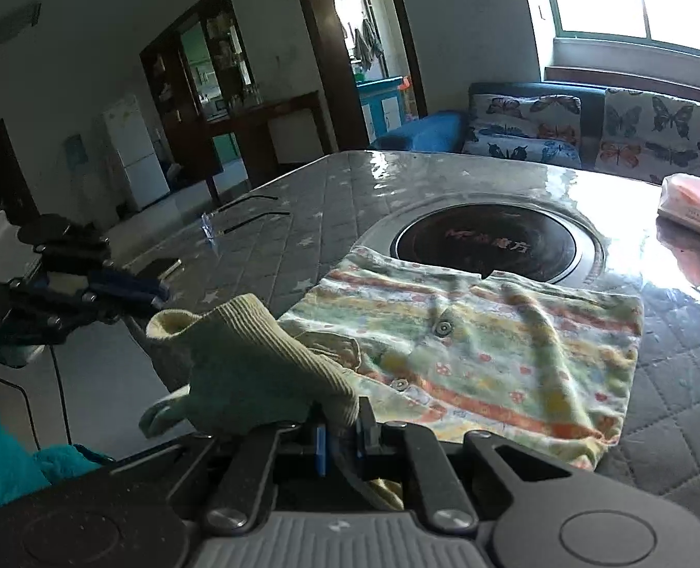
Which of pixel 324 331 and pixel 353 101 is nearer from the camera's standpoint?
pixel 324 331

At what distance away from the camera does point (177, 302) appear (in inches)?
19.14

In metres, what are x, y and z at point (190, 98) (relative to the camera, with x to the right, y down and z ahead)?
(-1.976, -2.380, 4.122)

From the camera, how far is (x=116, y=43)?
3567 millimetres

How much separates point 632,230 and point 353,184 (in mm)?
507

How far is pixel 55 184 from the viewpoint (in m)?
3.59

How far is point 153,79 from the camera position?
13.259 feet

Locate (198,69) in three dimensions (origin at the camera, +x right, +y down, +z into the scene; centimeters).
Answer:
(-188.2, -277.8, 405.8)

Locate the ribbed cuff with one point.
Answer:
(265, 333)

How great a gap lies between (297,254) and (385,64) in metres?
4.38

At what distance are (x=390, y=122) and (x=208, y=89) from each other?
8.125 ft

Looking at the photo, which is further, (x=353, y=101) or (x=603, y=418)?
(x=353, y=101)

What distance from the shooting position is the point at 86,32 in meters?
3.21

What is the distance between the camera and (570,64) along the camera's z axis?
191.6 centimetres

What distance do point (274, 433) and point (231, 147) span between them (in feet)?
16.30

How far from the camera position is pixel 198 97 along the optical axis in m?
4.25

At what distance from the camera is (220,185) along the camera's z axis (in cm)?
406.7

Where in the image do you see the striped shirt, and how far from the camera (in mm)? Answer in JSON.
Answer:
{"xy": [484, 365], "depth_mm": 275}

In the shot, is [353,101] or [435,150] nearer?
[435,150]
